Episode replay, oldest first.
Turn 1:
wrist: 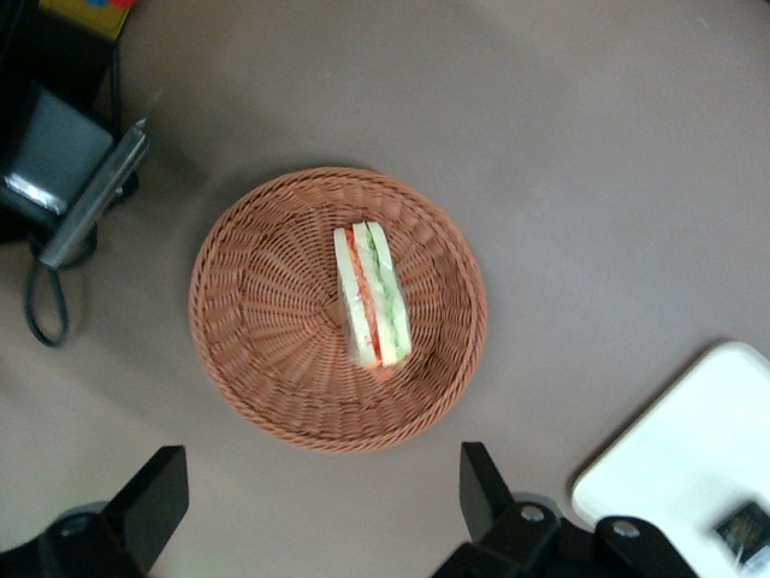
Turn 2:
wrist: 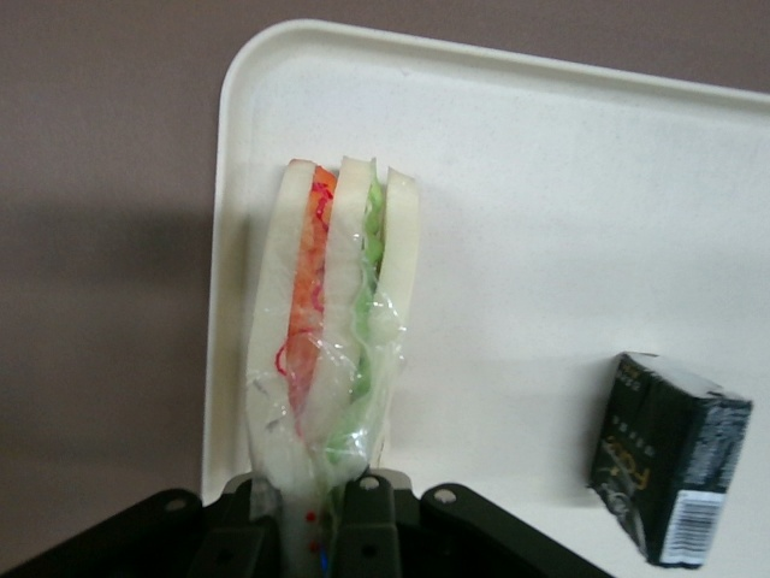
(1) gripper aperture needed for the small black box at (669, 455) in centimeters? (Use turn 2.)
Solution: Approximately 6.0 cm.
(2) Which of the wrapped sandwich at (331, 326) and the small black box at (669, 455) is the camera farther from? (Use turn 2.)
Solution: Looks like the small black box.
